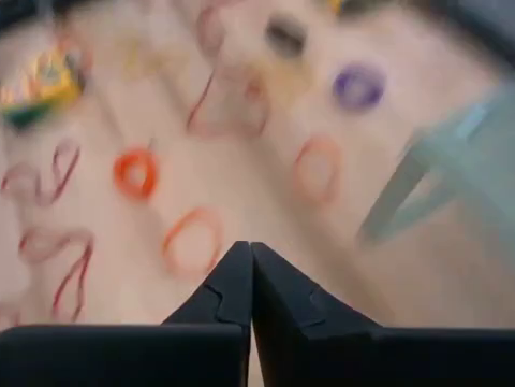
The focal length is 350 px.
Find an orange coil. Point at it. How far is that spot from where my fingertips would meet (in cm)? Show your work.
Where the fingertips would meet: at (254, 254), depth ≈ 10.9 cm
Orange coil: at (201, 215), depth ≈ 34.3 cm
Ahead = object depth - fingertip depth = 34.3 - 10.9 = 23.4 cm
Right of the fingertips ≈ -3.0 cm
Down from the fingertips ≈ 0.1 cm
Total distance = √(ahead² + right² + down²) = √(23.4² + (-3.0)² + 0.1²) = 23.6 cm
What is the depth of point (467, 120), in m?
0.17
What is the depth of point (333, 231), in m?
0.31
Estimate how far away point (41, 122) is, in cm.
43.5
